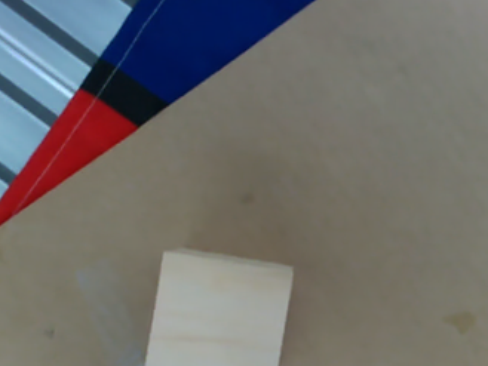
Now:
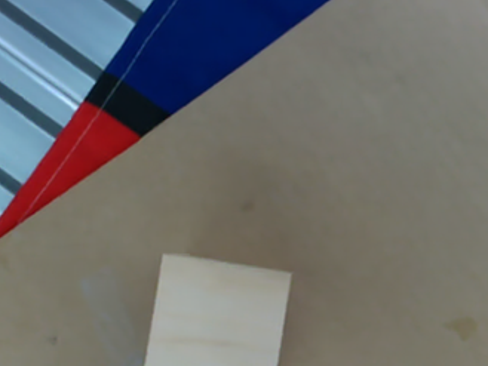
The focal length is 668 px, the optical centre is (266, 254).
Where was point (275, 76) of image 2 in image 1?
[276, 66]
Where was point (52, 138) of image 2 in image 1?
[47, 127]
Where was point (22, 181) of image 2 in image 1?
[17, 171]
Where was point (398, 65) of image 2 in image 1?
[401, 57]
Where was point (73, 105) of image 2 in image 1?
[68, 93]
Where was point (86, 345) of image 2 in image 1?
[84, 339]
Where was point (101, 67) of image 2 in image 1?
[97, 54]
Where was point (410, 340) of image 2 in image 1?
[409, 334]
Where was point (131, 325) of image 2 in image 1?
[129, 318]
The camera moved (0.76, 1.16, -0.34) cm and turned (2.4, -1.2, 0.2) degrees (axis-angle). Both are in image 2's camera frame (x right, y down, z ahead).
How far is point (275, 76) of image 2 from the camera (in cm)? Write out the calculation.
Same point in image 1: (276, 66)
Lens distortion: small
Corrected for the turn = (276, 66) rotated by (-2.4, 1.2, -0.2) degrees = (289, 96)
Disparity in y = 96 - 76 = 20 px
Pixels from centre = 96 - 254 = -158 px
Depth = (focal length * move down - pixels from centre * move ahead) / disparity = (668 * 1.16 - (-158) * (-0.34)) / 20 = (774.88 - 53.72) / 20 = 721.16 / 20 = 36.1 cm
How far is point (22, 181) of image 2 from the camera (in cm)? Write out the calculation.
Same point in image 1: (17, 171)
Lens distortion: small
Corrected for the turn = (17, 171) rotated by (-2.4, 1.2, -0.2) degrees = (34, 201)
Disparity in y = 201 - 181 = 20 px
Pixels from centre = 201 - 254 = -53 px
Depth = (focal length * move down - pixels from centre * move ahead) / disparity = (668 * 1.16 - (-53) * (-0.34)) / 20 = (774.88 - 18.02) / 20 = 756.86 / 20 = 37.8 cm
